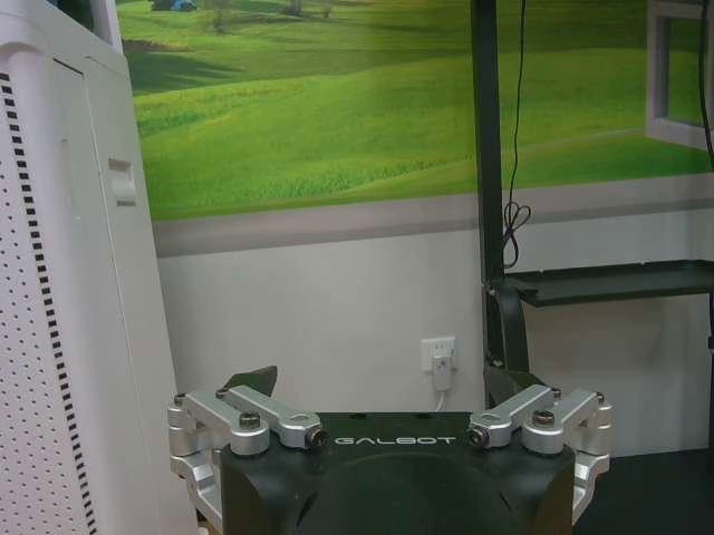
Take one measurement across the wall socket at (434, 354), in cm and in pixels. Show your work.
Physical size ≈ 9.0 cm
Edge pixels: (420, 356), (457, 352)
Size in pixels = √((457 − 420)² + (356 − 352)²) = 37 px
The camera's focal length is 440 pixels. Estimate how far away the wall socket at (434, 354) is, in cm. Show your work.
Distance from the camera = focal length × physical size / size in pixels = 440 × 9.0 / 37 = 107.0 cm
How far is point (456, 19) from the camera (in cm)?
95.5
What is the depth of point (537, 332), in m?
1.078
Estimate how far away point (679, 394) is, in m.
1.119
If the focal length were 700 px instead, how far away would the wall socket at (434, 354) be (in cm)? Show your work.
Distance from the camera = focal length × physical size / size in pixels = 700 × 9.0 / 37 = 170.3 cm
